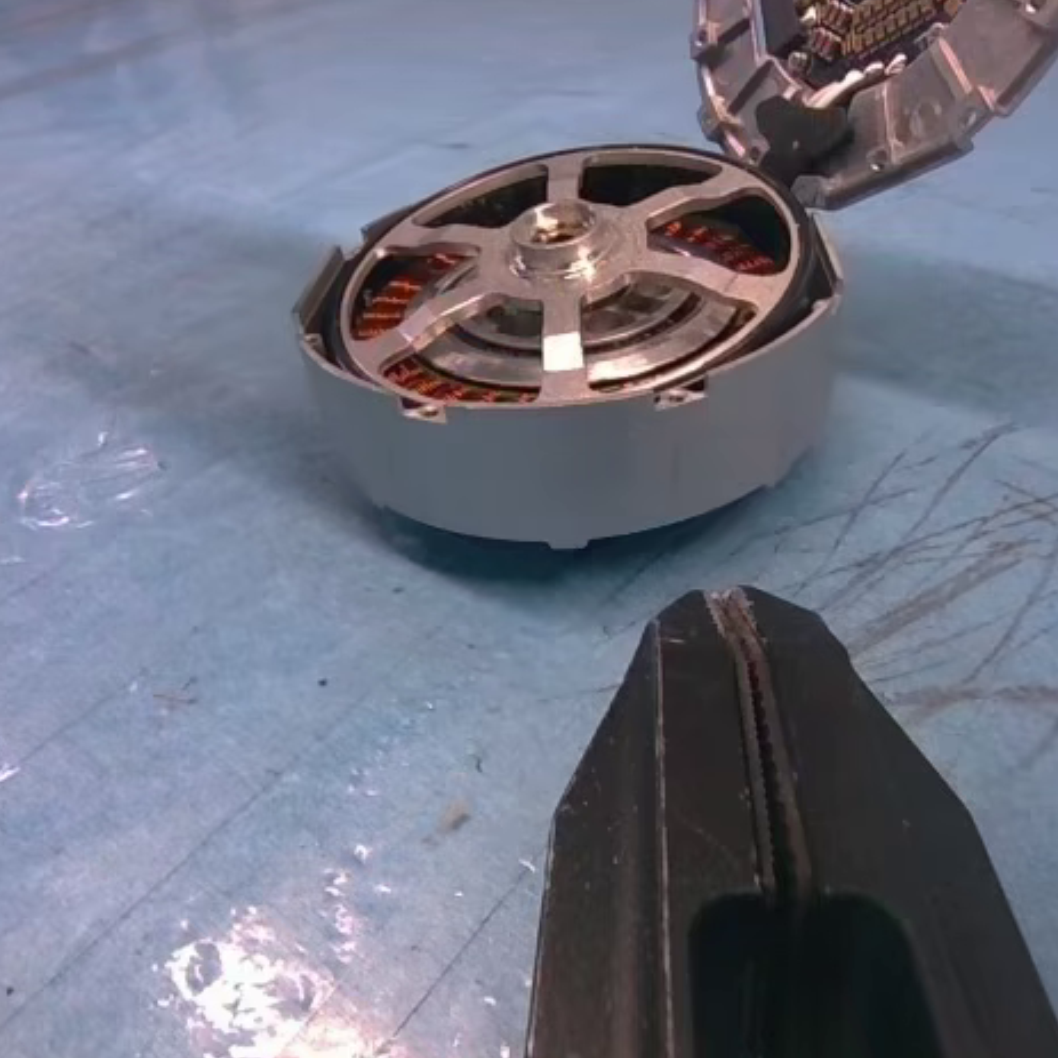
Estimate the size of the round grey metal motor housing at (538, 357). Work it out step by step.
Actual size ~ 8.4 cm
Endpoints: (322, 415), (839, 277)
Size in the image = sqrt((839 - 322)**2 + (415 - 277)**2) = 535 px
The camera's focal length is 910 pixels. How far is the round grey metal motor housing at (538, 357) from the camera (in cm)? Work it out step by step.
Depth = focal length * actual size / size in the image = 910 * 8.4 / 535 = 14.3 cm
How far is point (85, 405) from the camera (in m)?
0.20
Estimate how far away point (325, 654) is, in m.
0.14
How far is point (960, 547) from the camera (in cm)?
14.9
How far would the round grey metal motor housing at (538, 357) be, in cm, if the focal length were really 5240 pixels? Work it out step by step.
Depth = focal length * actual size / size in the image = 5240 * 8.4 / 535 = 82.3 cm
